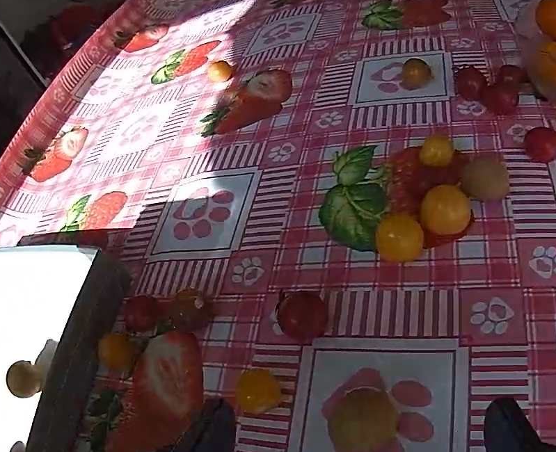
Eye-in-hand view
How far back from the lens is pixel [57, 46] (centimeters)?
193.9 cm or so.
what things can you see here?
small orange, red and tan round fruits, a patterned tablecloth, part of a white tray or box, and dark gripper tips at the bottom edge.
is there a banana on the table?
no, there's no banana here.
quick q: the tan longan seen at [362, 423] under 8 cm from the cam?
no
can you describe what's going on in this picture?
a bunch of small round fruits, mostly orange, red and tan, are scattered over a table with a pink checked cloth printed with strawberries and paw prints. part of a white tray or box with a dark side is at the left, with a tan round fruit in it. bright sunlight falls across the far left part of the cloth while much of the rest is in shade.
